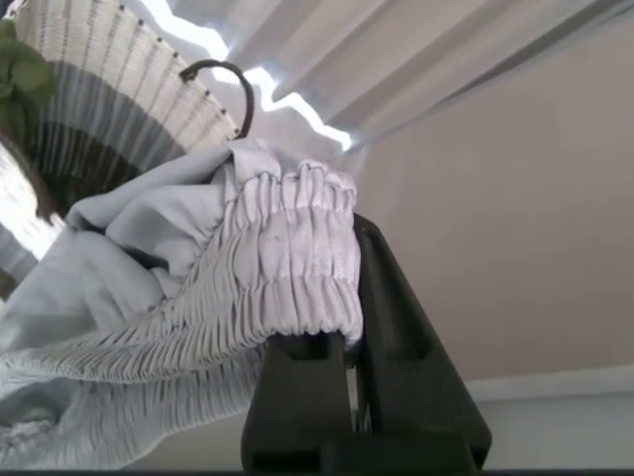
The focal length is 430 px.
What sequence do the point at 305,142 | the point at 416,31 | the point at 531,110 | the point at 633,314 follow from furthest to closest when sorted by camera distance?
the point at 305,142 > the point at 416,31 > the point at 531,110 > the point at 633,314

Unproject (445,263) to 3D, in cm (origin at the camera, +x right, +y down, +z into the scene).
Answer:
(30.8, 6.3, 103.7)

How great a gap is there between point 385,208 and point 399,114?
0.456 metres

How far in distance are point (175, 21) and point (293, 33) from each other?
1.172 ft

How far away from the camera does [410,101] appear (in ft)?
4.815

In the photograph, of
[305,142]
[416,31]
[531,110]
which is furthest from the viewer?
[305,142]

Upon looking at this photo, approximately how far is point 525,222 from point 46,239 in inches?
35.66

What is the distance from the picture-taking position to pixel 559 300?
84.3 cm

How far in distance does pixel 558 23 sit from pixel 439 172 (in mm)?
550

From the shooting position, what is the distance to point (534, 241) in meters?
0.923

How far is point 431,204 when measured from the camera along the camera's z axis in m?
1.136

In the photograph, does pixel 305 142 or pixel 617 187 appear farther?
pixel 305 142

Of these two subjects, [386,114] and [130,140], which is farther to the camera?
[386,114]

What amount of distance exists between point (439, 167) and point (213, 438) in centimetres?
88.4

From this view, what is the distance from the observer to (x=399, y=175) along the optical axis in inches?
49.35

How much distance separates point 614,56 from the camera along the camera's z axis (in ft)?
3.231

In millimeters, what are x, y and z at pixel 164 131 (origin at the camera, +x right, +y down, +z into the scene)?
(-273, -190, 757)

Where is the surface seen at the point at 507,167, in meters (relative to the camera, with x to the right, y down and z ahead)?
(0.456, -0.168, 1.038)

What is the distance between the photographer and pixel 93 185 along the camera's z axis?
0.880 meters

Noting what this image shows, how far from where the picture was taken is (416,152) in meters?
1.243

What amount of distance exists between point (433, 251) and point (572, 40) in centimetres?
65.6

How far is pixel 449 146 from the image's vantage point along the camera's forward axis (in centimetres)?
117.8

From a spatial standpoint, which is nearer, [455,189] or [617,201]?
[617,201]
